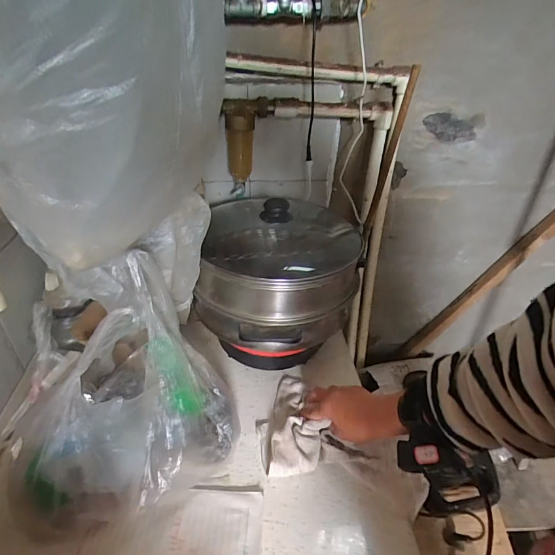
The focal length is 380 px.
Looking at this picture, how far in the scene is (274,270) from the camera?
0.694 meters

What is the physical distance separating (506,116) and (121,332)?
0.853 m

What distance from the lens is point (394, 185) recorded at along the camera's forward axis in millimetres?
879

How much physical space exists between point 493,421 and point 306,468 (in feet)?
0.947

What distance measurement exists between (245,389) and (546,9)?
869 mm

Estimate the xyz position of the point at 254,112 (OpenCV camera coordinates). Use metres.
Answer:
(-0.045, -0.322, 0.744)

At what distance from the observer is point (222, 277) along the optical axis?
22.55 inches

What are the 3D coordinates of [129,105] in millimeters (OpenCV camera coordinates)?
(-98, -114, 252)

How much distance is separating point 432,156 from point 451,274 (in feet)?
1.156

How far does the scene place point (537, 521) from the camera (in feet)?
2.992

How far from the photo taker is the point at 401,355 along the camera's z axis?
121.6cm

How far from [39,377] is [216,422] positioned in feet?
0.906

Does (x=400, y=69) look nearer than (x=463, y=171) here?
Yes

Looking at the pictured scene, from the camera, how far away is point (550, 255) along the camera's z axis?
3.295 feet

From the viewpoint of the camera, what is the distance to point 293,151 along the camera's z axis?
0.826 meters

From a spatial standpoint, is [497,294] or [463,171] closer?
[463,171]

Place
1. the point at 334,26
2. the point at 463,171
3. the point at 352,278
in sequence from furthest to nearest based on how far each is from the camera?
the point at 463,171, the point at 334,26, the point at 352,278

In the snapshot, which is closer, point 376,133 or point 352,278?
point 352,278

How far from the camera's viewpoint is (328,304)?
60.2 cm

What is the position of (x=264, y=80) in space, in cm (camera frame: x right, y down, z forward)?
(-2.5, -38.9, 75.2)

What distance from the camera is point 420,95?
0.756 meters

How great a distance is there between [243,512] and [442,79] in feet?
2.726

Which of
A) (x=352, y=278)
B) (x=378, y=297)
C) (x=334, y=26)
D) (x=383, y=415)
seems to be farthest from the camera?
(x=378, y=297)
